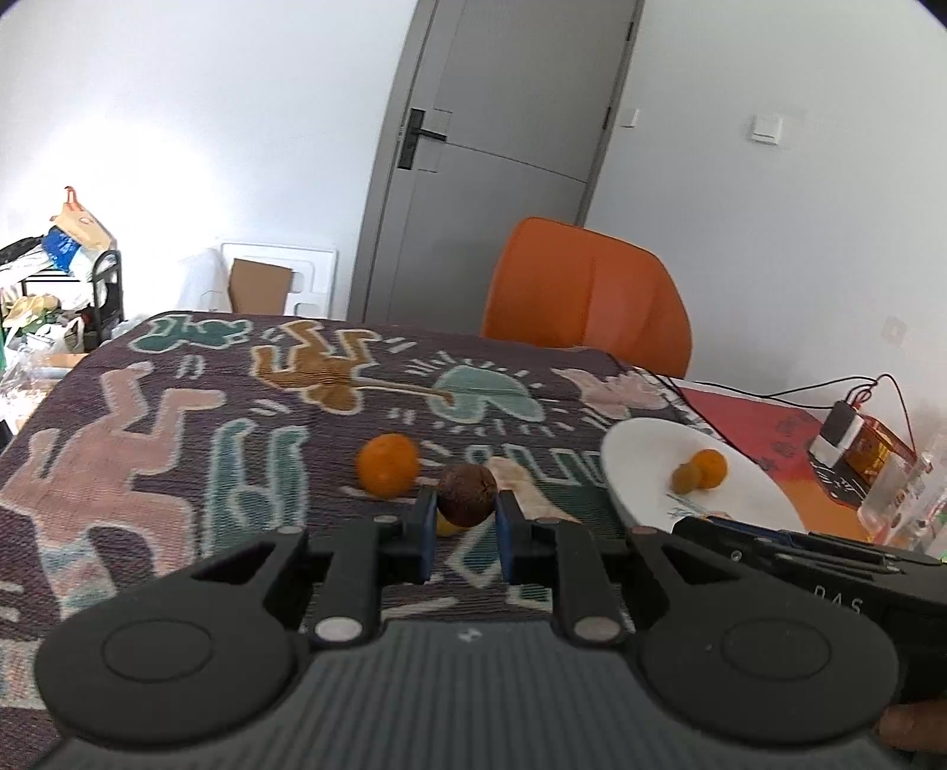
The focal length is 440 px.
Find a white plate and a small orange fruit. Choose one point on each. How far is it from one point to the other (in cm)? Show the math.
White plate: pixel (643, 450), depth: about 36.9 cm
Small orange fruit: pixel (386, 464), depth: about 26.8 cm
Gap in the image plane: about 20.5 cm
Depth gap = 36.9 - 26.8 = 10.1 cm
Total distance = sqrt(gap in the image plane^2 + depth gap^2) = sqrt(20.5^2 + 10.1^2) = 22.9 cm
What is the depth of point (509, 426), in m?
0.393
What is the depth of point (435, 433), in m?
0.353
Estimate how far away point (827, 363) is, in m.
0.732
